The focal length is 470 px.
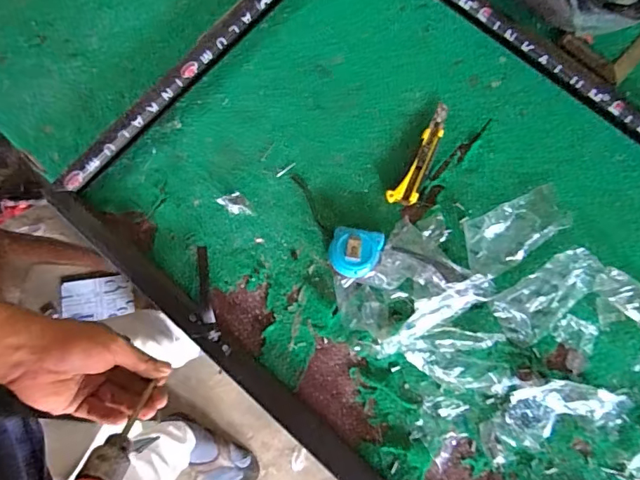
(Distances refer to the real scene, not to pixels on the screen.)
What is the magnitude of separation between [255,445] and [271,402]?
69.8 cm

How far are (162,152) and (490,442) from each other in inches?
24.01

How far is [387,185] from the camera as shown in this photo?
2.217 feet

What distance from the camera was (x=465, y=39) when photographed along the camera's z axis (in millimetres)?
744

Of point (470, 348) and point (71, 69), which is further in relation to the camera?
point (71, 69)

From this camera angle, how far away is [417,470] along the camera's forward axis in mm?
590

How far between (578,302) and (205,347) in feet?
1.663

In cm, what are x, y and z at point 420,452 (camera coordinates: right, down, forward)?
(12.9, 27.2, 59.4)

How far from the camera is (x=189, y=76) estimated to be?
0.693m

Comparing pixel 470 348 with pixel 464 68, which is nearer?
pixel 470 348

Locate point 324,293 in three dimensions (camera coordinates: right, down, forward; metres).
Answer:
(0.006, 0.074, 0.645)

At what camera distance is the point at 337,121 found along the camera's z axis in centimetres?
71.4

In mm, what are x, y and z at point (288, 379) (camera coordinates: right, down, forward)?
(-42, 188, 627)

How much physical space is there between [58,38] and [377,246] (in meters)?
0.615

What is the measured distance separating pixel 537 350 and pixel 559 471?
0.152m

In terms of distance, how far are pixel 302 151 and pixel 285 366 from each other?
31.2 centimetres

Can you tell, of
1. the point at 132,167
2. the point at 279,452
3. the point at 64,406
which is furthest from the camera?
the point at 279,452

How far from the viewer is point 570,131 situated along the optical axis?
697 mm

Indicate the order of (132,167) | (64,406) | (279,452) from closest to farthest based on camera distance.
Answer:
(64,406) < (132,167) < (279,452)

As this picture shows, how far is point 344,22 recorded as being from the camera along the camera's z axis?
751 mm

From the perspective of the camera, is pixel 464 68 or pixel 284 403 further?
pixel 464 68

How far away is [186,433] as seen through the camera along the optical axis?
111.9 centimetres

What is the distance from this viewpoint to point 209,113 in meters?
0.713
